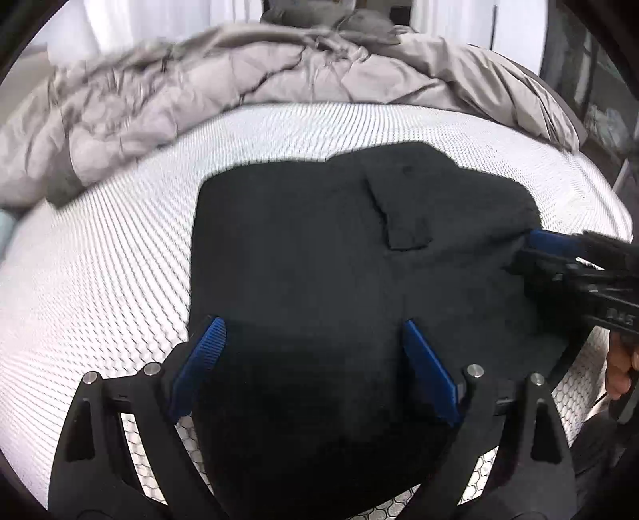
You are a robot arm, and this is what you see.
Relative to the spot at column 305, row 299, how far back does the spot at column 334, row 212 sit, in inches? 1.8in
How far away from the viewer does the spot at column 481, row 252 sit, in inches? 6.7in
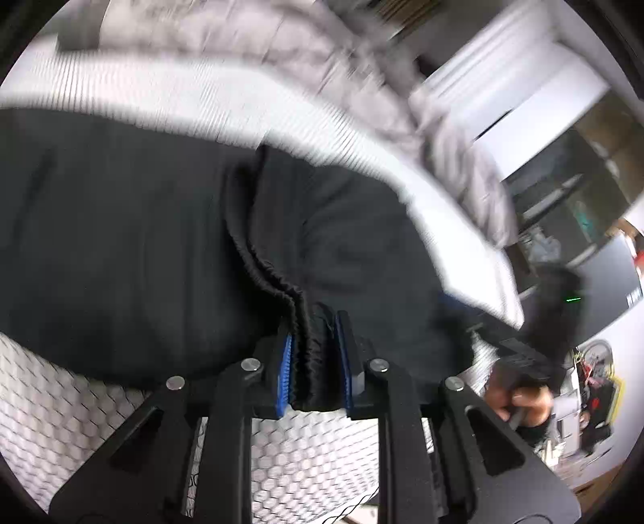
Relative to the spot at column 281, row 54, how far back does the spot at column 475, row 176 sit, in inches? 8.8in
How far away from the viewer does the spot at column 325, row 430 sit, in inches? 7.0in
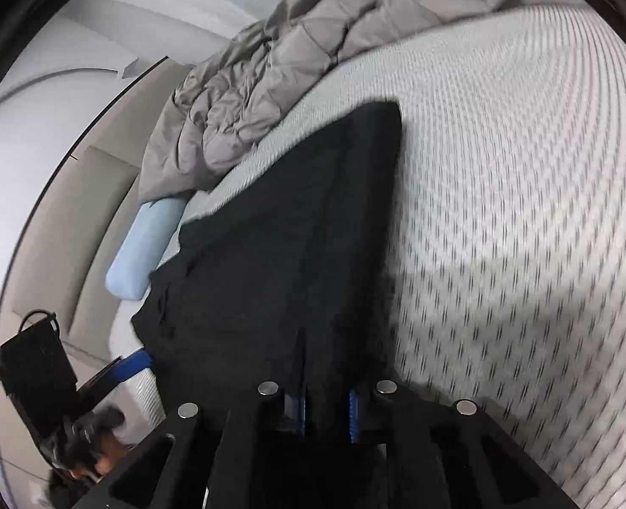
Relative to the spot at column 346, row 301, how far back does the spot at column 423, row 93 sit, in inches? 3.2in
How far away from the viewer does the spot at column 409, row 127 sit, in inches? 7.5in
